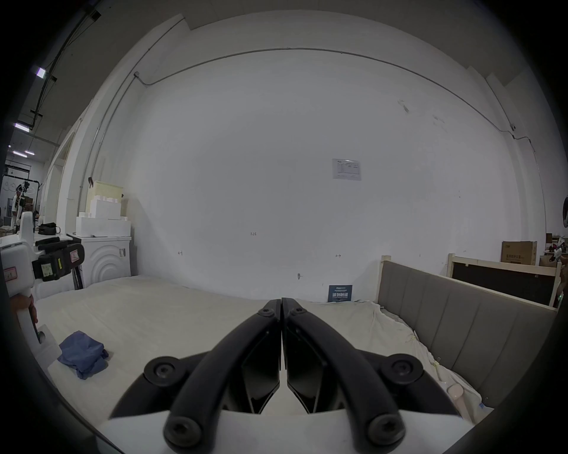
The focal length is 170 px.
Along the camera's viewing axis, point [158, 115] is 1.3m out.
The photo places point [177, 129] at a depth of 1.3m.
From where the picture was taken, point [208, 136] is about 1.2m away.
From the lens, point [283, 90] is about 1.2m away.
